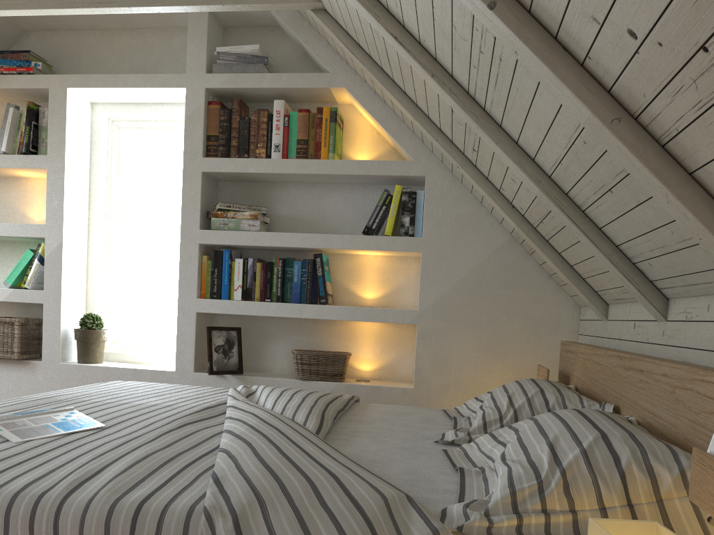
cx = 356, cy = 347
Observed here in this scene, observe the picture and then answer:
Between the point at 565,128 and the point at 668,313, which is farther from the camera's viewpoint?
the point at 668,313

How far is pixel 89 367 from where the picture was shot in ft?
9.78

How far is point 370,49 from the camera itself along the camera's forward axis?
2142 mm

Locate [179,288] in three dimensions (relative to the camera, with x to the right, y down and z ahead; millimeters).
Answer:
(-836, -279, 2890)

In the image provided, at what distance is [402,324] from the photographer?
294cm

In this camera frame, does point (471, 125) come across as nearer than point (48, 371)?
Yes

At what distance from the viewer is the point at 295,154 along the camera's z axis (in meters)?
2.83

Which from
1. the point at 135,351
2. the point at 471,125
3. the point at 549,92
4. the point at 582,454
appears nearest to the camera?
the point at 582,454

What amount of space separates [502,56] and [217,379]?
6.70ft

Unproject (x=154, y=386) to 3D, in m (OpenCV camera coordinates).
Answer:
(-0.76, 0.15, 2.30)

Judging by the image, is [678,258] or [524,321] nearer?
[678,258]

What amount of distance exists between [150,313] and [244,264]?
0.75 m

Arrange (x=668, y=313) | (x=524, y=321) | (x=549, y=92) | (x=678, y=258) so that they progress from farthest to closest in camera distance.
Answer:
(x=524, y=321) > (x=668, y=313) > (x=678, y=258) > (x=549, y=92)

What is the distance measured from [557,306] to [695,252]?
1.46 metres

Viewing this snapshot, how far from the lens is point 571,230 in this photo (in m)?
1.63

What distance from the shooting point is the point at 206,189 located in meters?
2.91

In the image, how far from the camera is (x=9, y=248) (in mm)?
3239

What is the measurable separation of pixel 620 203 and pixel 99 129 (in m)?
2.74

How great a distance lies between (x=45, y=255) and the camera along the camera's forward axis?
299cm

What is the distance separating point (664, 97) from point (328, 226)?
2194mm

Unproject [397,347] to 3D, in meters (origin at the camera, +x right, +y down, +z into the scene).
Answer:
(0.19, 0.00, 2.95)

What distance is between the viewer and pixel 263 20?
9.52 feet

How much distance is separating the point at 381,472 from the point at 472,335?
1521mm
